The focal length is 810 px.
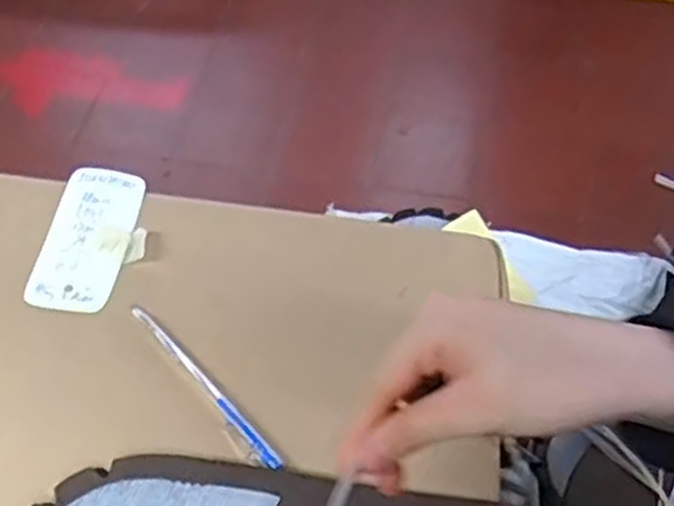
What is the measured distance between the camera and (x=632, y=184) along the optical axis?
5.137 feet

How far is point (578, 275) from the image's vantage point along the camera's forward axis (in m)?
1.186

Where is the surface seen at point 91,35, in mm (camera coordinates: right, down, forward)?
(-502, -445, 1642)

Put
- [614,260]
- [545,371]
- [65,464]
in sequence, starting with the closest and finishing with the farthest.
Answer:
1. [545,371]
2. [65,464]
3. [614,260]

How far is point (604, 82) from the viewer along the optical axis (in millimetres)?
1677

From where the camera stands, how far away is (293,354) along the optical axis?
45.2 centimetres

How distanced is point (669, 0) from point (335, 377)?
1.703 m

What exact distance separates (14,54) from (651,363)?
5.317 ft

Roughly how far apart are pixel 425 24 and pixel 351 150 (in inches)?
12.25

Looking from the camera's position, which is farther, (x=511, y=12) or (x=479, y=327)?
(x=511, y=12)

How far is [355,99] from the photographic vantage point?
1700mm

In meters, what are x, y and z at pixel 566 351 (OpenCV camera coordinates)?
(0.091, 0.039, 0.321)

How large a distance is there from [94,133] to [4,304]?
1211 millimetres

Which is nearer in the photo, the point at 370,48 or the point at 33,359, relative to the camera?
the point at 33,359

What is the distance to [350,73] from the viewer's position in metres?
1.703

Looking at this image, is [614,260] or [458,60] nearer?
[614,260]

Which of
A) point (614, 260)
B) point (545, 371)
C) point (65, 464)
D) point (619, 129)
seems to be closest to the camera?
point (545, 371)

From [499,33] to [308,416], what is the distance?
4.821 feet

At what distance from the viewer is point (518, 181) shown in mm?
1633

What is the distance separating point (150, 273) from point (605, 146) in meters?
1.316

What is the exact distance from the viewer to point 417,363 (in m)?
0.334

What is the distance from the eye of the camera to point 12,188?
523 mm

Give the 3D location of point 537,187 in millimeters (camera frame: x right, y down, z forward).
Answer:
(399, -131, 1614)
